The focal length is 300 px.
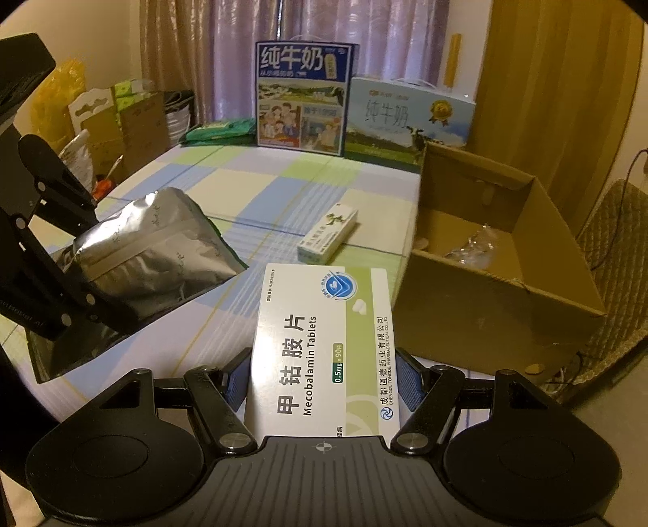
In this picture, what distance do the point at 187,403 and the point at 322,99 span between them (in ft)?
2.205

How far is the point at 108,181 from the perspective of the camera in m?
0.995

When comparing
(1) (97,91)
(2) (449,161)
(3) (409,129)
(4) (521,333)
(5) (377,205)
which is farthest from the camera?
(1) (97,91)

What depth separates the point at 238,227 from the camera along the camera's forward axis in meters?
0.460

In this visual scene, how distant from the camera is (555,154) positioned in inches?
23.82

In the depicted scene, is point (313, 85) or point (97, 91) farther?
point (97, 91)

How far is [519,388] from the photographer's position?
0.235 ft

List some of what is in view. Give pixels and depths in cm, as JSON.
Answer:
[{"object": "pale blue milk gift case", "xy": [409, 114], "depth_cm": 55.9}, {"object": "blue milk carton case", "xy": [302, 93], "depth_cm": 58.7}]

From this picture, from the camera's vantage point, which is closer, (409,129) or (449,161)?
(449,161)

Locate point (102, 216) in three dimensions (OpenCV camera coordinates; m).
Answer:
(-0.431, -0.125, 0.469)

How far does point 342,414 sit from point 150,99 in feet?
5.156

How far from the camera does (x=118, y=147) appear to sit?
0.997m

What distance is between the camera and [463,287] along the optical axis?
0.230 metres

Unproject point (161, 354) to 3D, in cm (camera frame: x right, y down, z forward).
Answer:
(-17.3, 7.9, 28.4)

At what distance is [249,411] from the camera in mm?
114

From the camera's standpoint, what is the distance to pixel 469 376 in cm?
28.9

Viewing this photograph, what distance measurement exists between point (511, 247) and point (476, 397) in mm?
504

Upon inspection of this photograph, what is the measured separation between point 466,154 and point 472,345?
337 mm
